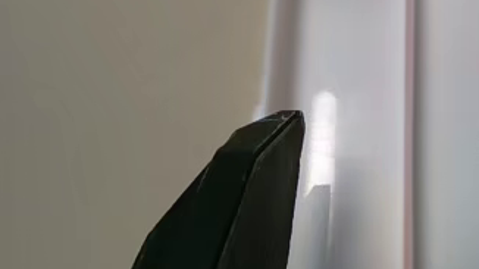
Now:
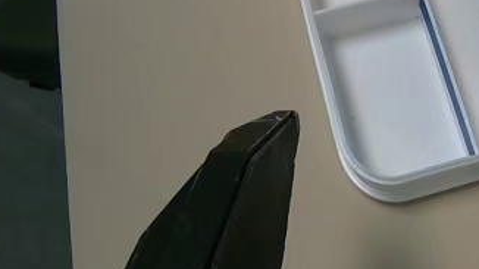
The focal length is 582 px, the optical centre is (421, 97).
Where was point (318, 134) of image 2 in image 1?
out of view
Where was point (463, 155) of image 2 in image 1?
out of view
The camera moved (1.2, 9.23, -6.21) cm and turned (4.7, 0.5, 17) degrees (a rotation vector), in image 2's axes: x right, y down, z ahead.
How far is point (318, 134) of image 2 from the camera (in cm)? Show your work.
Same point in image 1: out of view, so can't triangulate
Estimated depth ~ 18.5 cm
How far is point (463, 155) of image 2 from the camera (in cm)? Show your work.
Same point in image 1: out of view, so can't triangulate
Estimated depth ~ 17.8 cm
